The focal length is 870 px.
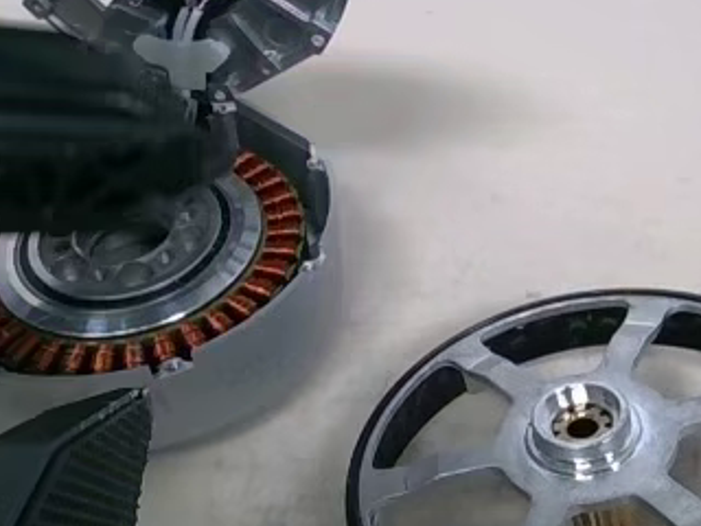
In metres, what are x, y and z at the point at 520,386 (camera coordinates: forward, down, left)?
(0.154, 0.022, -0.030)

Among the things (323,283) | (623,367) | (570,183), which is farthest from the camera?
(570,183)

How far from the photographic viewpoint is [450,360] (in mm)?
171

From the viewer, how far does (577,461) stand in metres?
0.134

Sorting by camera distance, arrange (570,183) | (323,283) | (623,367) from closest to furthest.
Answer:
(623,367), (323,283), (570,183)

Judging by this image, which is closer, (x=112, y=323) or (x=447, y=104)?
(x=112, y=323)

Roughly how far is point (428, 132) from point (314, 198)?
2.51 inches

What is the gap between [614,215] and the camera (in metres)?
0.219

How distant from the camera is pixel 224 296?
18.1cm

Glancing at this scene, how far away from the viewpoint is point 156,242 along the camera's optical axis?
7.44 inches

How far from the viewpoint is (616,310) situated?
17.0 centimetres

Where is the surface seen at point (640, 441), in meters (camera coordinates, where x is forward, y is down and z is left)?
(0.135, 0.028, -0.046)

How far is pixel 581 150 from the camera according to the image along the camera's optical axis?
23.8cm

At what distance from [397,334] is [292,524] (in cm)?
5.2

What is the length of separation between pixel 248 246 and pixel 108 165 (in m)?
0.049

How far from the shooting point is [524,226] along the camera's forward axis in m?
0.219

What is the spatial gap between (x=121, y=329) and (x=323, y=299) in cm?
4.2

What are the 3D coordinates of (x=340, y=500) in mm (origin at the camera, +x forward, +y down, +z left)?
(167, 46, 2)

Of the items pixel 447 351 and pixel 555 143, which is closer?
pixel 447 351

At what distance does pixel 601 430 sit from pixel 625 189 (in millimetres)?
103

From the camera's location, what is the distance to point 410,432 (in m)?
0.174

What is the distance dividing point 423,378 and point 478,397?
17 millimetres

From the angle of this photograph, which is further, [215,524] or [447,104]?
[447,104]
